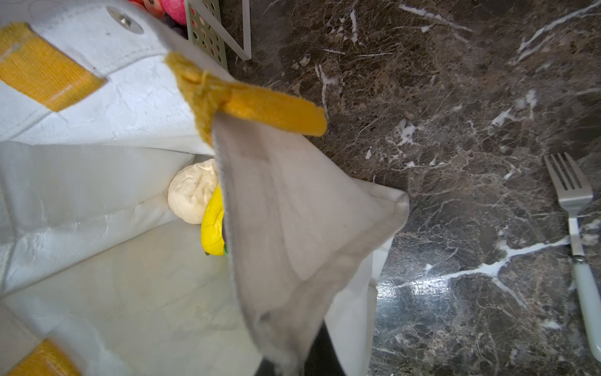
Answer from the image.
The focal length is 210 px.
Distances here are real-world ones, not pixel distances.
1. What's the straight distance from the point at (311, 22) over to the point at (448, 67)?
7.1 inches
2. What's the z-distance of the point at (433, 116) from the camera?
9.5 inches
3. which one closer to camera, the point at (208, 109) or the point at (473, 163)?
The point at (208, 109)
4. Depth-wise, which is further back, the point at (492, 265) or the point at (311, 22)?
The point at (311, 22)
